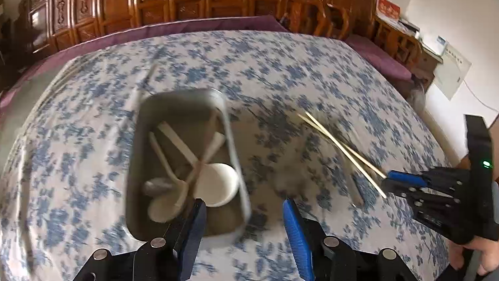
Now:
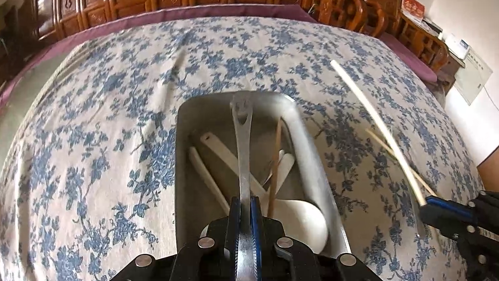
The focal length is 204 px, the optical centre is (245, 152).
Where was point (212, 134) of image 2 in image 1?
[165, 122]
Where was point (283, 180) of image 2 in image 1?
[213, 152]
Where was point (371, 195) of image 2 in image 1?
[297, 166]
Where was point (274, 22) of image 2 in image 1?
[237, 34]
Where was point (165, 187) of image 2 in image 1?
hidden
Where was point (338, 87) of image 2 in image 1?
[280, 84]
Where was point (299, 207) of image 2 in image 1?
[220, 167]
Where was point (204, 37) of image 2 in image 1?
[174, 51]
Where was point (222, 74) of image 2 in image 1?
[182, 80]
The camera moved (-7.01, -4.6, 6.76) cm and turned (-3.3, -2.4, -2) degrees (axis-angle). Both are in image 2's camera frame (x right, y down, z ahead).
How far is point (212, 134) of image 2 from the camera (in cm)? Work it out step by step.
In image 1: (165, 122)
Lens distortion: too large to triangulate
Depth by eye ≈ 22.5 cm
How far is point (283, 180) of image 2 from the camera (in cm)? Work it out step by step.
In image 1: (213, 152)
Lens distortion: small
Corrected for the turn = (213, 152) rotated by (3.3, 2.4, 2) degrees = (222, 139)
Parallax in x = 222 - 283 = -61 px
Pixels from centre = 222 - 245 = -23 px
Depth = (focal length · move right - pixels from centre · move ahead) / parallax = (204 · (-7.01) - (-23) · 6.76) / (-61) = (-1430.04 - (-155.48)) / (-61) = -1274.56 / (-61) = 20.9 cm
